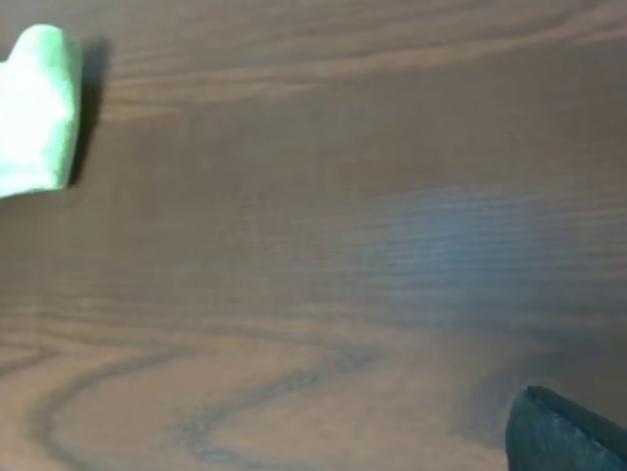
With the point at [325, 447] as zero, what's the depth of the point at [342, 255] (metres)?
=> 0.046
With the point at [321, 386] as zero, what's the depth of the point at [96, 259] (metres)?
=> 0.070
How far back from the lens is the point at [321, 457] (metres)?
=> 0.290
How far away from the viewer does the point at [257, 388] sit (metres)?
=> 0.311
